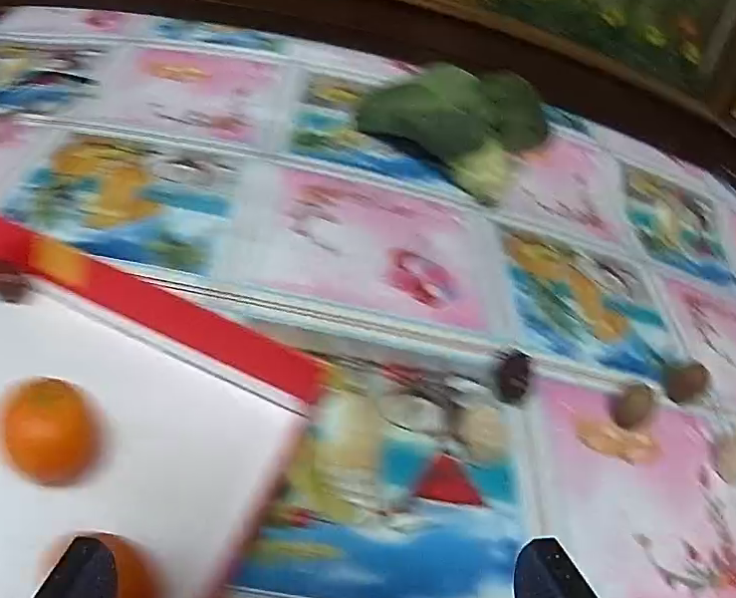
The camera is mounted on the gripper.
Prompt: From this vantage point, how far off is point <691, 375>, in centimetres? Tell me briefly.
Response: In this image, the depth of point <691, 375> is roughly 30.6 centimetres.

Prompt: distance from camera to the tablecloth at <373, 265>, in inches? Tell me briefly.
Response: The tablecloth at <373, 265> appears at a camera distance of 12.9 inches.

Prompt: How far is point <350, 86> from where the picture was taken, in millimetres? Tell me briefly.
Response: The distance between the lens and point <350, 86> is 493 millimetres.

